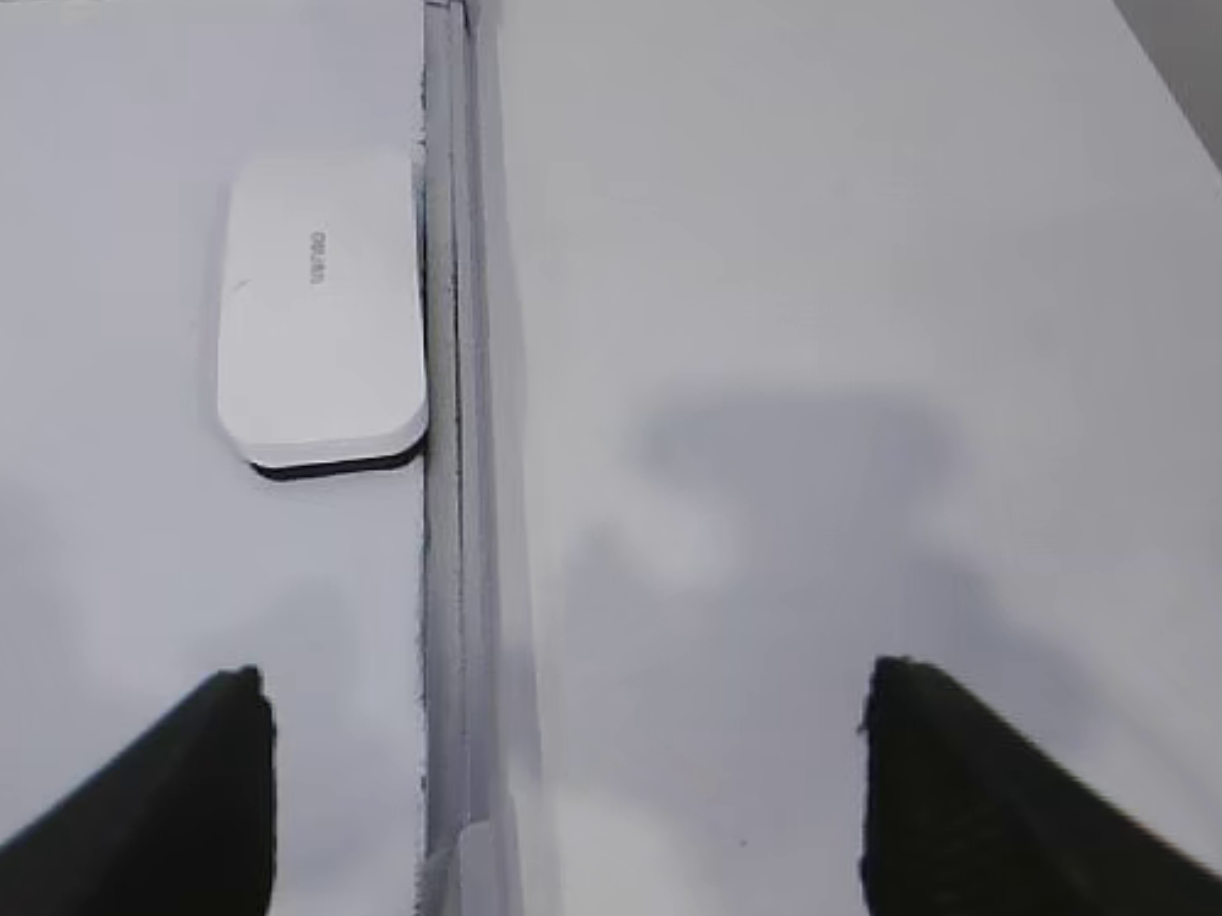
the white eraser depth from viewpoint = 14.0 inches
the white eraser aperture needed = 2.4 inches
